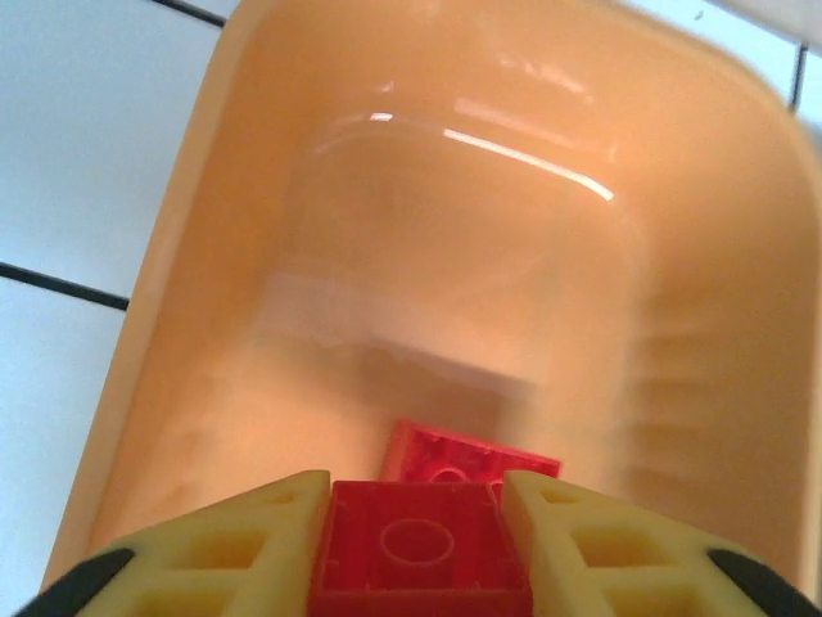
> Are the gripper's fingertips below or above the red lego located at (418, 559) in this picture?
above
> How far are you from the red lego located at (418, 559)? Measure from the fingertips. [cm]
1.7 centimeters
